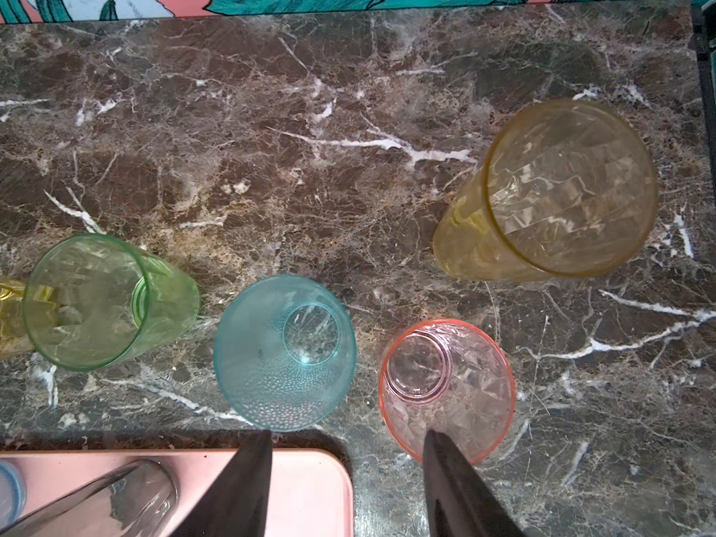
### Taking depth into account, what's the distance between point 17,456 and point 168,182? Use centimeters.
25.9 cm

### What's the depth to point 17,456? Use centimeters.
24.3 cm

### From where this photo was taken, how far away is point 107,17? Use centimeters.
31.7 cm

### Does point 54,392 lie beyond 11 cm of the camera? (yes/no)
yes

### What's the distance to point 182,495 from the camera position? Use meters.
0.254 m

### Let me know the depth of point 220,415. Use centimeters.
26.7 cm

